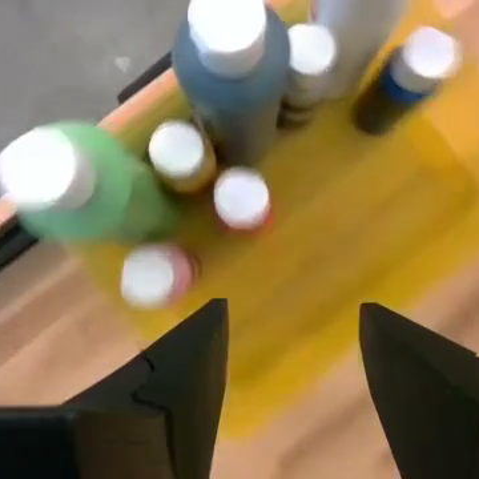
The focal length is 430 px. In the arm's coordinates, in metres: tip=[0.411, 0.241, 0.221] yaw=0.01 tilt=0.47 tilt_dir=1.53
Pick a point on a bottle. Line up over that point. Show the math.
Bottle: pixel (232, 44)
Spot straight below the gripper: (263, 304)
Error right in the image: about -0.018 m
Error up in the image: about 0.093 m
Image right, in the arm's axes = (cos(yaw), sin(yaw)) = (cos(0.01), sin(0.01)) = (1.000, 0.010)
Image up, in the arm's axes = (-sin(yaw), cos(yaw)) = (-0.010, 1.000)
Move = error right * image right + error up * image up = -0.018 * (1.000, 0.010) + 0.093 * (-0.010, 1.000) = (-0.019, 0.093) m
Target = tip + move = (0.411, 0.241) + (-0.019, 0.093) = (0.392, 0.334) m
Length of the move = sqrt((-0.019)^2 + 0.093^2) = 0.095 m
Already lined up (within 0.02 m)? 0.095 >= 0.02, so no
